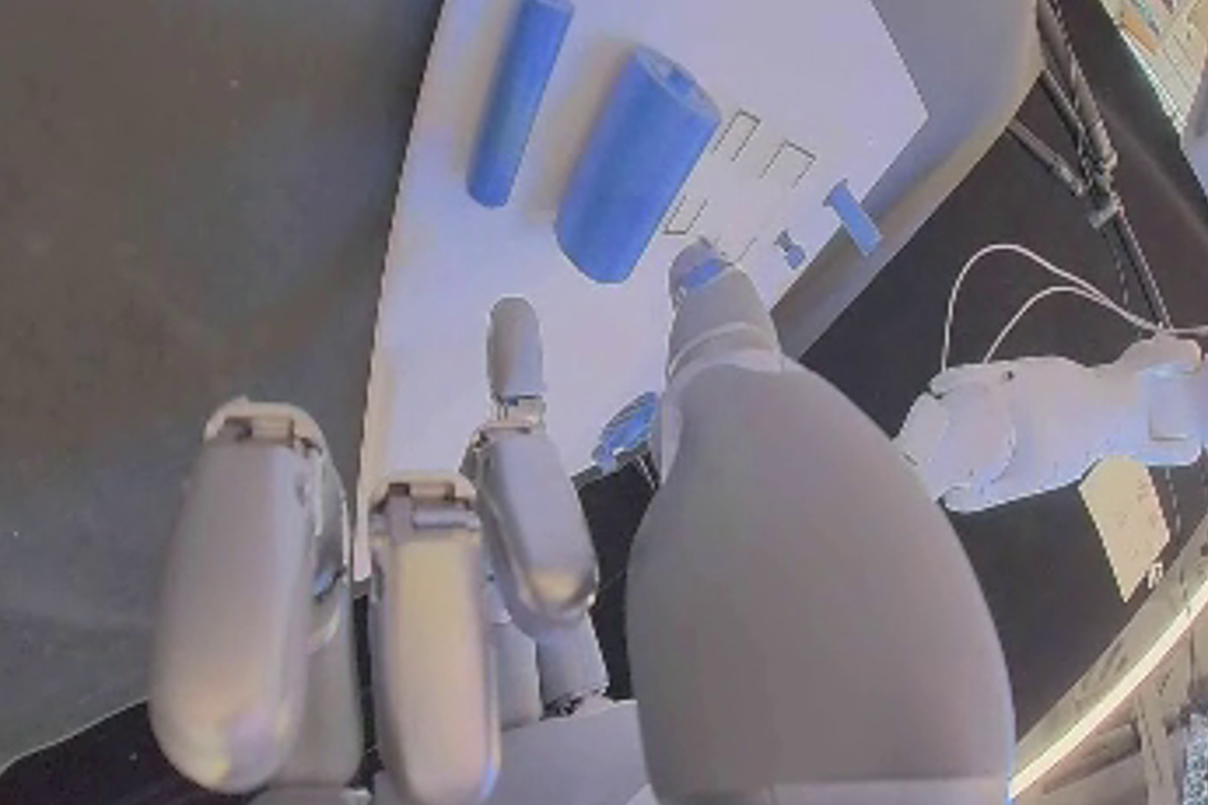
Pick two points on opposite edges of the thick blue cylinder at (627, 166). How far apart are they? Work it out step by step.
True size ≈ 3.0 cm
Edge pixels: (586, 146), (677, 191)
Size in the image = √((677 − 586)² + (191 − 146)²) = 102 px
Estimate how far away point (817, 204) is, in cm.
29.5
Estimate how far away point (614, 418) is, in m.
0.391
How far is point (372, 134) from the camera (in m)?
0.103
